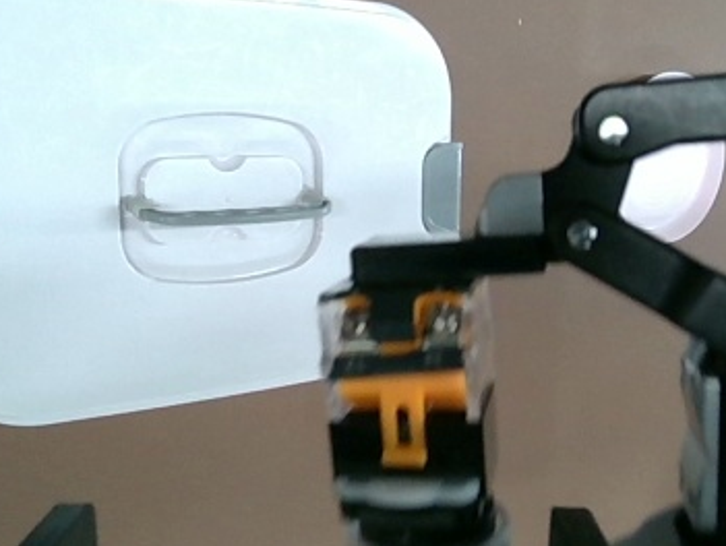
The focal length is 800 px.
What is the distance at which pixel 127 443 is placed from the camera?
616 millimetres

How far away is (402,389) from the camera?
6.68 inches

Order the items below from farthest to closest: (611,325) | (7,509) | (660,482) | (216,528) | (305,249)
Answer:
(660,482), (611,325), (216,528), (7,509), (305,249)

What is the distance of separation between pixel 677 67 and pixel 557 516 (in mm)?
825

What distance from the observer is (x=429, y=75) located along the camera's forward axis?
0.522 metres

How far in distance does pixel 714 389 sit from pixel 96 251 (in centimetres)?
33.9

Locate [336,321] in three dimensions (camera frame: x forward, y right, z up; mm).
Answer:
(184, -6, -11)

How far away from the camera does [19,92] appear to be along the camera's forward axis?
1.305 ft

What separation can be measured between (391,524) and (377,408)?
0.027m

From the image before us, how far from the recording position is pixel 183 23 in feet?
1.423

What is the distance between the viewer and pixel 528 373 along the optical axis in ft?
2.686

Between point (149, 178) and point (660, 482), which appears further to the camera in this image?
point (660, 482)

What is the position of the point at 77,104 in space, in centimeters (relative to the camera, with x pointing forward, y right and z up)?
(41.2, -14.7, 8.7)

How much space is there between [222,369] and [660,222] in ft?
1.931

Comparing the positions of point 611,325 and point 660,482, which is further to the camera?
point 660,482

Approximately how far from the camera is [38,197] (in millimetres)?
410

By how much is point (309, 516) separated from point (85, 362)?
336 millimetres

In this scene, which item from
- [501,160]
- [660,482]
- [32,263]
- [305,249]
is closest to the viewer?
[32,263]

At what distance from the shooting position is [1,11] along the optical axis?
38.8 centimetres

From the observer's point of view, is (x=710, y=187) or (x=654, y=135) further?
(x=710, y=187)

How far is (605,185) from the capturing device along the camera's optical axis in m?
0.180

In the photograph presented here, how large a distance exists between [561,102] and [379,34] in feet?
1.124

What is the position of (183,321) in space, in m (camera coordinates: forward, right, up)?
(0.463, -0.103, -0.028)
